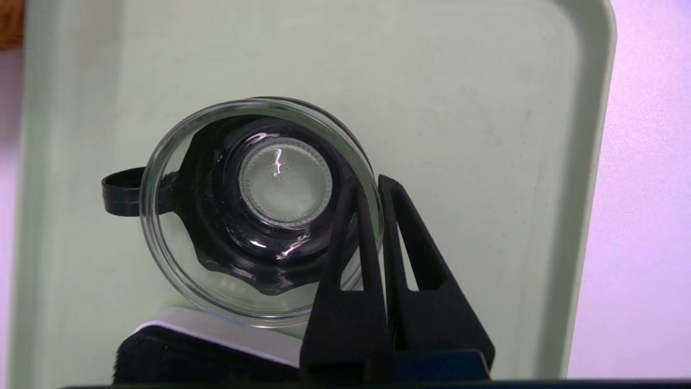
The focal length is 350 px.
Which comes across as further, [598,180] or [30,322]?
[30,322]

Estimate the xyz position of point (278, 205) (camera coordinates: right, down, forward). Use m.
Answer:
(-0.025, 0.003, 0.132)

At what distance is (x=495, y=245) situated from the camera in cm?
15.9

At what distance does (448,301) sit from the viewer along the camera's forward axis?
0.065 metres

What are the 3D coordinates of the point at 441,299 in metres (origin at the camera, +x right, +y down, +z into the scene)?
(0.018, 0.019, 0.066)

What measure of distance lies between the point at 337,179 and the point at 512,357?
118 mm

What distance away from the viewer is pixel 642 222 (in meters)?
0.152

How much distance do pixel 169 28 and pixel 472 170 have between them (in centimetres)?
16.6

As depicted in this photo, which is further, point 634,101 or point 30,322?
point 30,322

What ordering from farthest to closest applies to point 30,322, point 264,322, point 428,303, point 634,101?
1. point 30,322
2. point 634,101
3. point 264,322
4. point 428,303

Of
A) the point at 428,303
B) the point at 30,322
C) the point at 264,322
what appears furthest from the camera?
the point at 30,322

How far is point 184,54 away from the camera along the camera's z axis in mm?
176

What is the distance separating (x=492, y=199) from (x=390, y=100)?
6.5cm

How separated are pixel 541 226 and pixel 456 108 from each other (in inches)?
2.57

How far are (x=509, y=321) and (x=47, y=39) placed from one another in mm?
266

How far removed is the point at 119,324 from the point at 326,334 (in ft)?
0.585

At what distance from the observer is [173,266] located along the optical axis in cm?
12.6

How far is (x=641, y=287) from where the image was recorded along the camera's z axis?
0.501ft

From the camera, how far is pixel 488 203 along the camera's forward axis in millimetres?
159

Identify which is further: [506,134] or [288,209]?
[506,134]

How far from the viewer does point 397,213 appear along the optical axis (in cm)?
9.7

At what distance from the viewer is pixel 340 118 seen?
0.545 feet

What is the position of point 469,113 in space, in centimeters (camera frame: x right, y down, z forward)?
(5.7, -3.8, 15.8)
